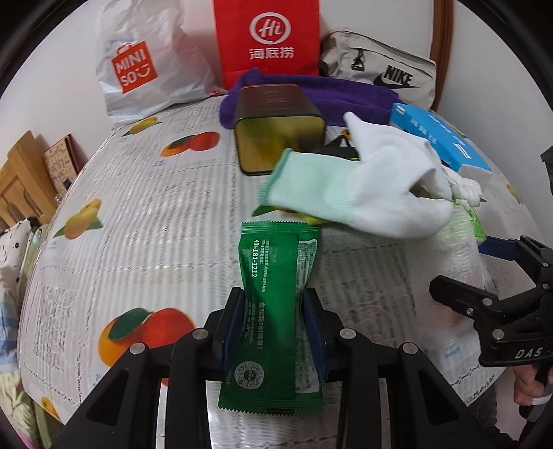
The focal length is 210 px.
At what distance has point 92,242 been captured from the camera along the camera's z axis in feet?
0.512

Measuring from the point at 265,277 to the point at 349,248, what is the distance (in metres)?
0.070

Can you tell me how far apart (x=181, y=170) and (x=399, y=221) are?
0.216m

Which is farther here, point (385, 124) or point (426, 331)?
point (385, 124)

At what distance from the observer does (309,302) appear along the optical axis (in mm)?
98

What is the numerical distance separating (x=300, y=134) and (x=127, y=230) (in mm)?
180

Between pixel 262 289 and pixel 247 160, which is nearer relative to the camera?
pixel 262 289

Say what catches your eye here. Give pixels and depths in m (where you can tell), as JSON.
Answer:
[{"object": "red paper bag", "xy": [266, 38]}, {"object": "white Miniso bag", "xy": [142, 69]}, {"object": "purple towel", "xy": [346, 97], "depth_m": 0.359}, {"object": "fruit-print tablecloth", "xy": [138, 225], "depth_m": 0.168}, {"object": "grey Nike pouch", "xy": [384, 73], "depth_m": 0.336}, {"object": "gold tin box", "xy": [277, 128], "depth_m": 0.163}]

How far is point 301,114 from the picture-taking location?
15.4cm

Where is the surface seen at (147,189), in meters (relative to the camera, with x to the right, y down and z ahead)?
(-0.137, -0.055, 0.198)

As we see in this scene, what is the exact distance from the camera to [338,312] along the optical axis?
0.122 metres

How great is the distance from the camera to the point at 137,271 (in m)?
0.139

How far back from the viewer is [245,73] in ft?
1.165

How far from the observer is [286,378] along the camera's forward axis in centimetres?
8.2

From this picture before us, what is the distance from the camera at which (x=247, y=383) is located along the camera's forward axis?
3.17 inches

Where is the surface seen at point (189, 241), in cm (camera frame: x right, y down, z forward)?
(-6.4, 0.1, 15.5)

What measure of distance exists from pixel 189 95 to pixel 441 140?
0.443 metres

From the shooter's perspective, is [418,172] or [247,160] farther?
[247,160]
